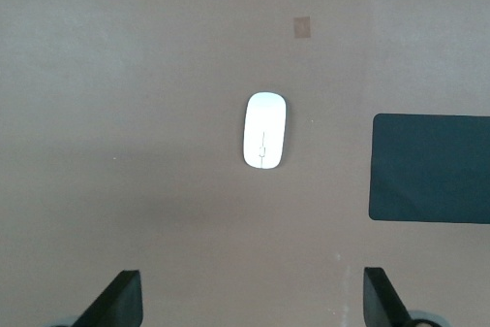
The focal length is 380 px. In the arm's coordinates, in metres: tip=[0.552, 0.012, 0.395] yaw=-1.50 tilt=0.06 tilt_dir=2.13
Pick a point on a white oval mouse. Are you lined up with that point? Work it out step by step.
White oval mouse: at (264, 145)
Going straight down, the gripper lands at: (285, 143)
Error right in the image ≈ -0.030 m
Error up in the image ≈ 0.000 m
Image right, in the arm's axes = (cos(yaw), sin(yaw)) = (cos(-1.50), sin(-1.50)) = (0.071, -0.997)
Image up, in the arm's axes = (-sin(yaw), cos(yaw)) = (0.997, 0.071)
Move = error right × image right + error up × image up = -0.030 × (0.071, -0.997) + 0.000 × (0.997, 0.071) = (-0.002, 0.030) m
New position = tip + move = (0.552, 0.012) + (-0.002, 0.030) = (0.550, 0.042) m
Length of the move = √((-0.002)² + 0.030²) = 0.030 m
Lined up (within 0.02 m)? 0.030 ≥ 0.02, so no
